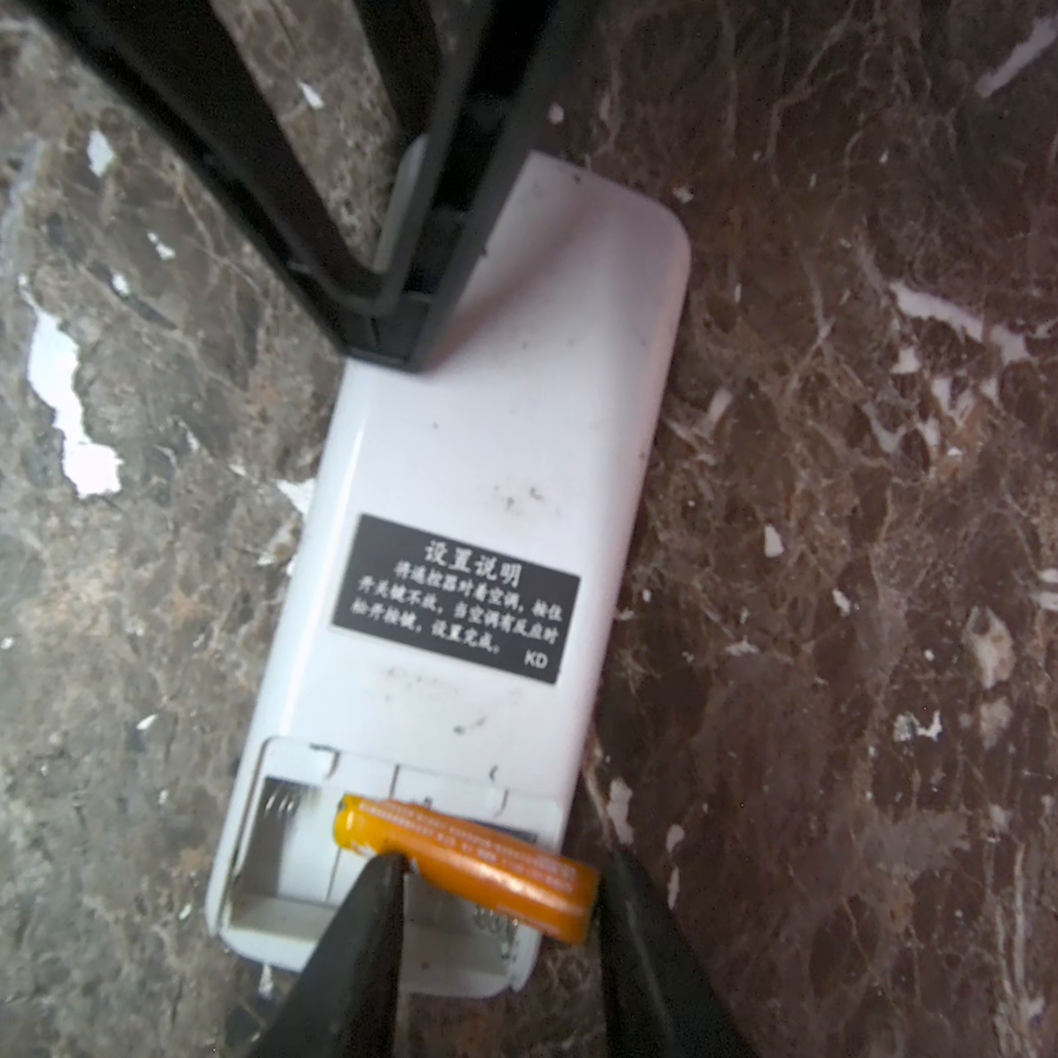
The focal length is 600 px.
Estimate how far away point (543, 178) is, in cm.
10.3
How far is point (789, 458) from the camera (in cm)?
12.9
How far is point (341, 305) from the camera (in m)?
0.084
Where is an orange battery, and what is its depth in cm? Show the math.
Pixel: (488, 867)
Edge pixels: (340, 811), (592, 910)
Apparent span = √((592 − 340)² + (910 − 811)²) = 271 px
Physical span ≈ 4.0 cm
Distance = focal length × physical span / apparent span = 600 × 4.0 / 271 = 8.9 cm
